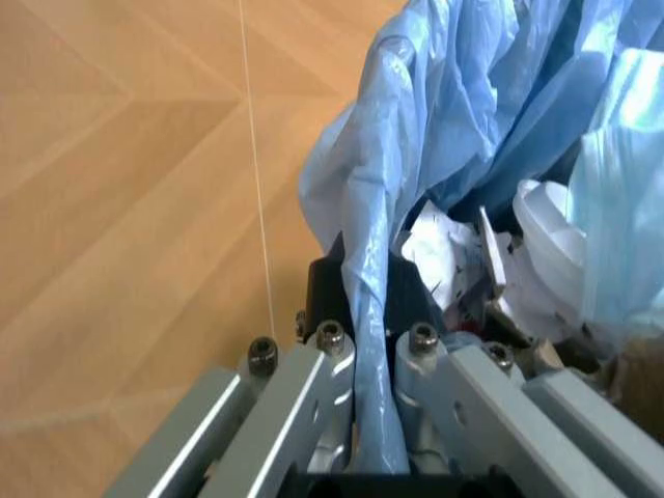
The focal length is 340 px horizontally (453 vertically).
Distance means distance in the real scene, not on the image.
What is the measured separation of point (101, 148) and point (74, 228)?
116mm

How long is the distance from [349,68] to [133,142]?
43.7 cm

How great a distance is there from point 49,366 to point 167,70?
0.42 meters

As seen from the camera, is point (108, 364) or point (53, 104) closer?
point (108, 364)

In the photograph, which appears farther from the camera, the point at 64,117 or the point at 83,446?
the point at 64,117

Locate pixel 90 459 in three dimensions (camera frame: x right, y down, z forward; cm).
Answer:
(-26.0, 17.1, 36.3)

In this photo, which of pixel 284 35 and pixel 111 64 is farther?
pixel 284 35

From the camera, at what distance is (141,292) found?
0.45m

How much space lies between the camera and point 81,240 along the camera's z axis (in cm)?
46.0

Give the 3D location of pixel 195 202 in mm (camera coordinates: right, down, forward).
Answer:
(-206, -56, 519)

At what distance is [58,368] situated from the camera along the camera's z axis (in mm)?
392

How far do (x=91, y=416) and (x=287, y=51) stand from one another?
1.961ft

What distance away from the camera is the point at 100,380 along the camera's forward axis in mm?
396

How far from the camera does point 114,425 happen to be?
380 mm

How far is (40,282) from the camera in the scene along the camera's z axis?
42.7 cm

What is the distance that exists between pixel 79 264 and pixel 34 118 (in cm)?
22.8

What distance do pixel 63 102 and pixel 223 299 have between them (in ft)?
1.26

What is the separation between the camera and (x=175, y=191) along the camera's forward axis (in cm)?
52.0

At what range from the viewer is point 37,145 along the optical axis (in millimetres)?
507

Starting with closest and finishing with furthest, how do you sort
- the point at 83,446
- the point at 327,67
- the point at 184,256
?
1. the point at 83,446
2. the point at 184,256
3. the point at 327,67

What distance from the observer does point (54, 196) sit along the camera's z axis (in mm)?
479

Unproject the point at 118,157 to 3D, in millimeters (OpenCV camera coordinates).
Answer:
(-331, -111, 525)

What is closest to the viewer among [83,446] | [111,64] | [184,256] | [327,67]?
[83,446]
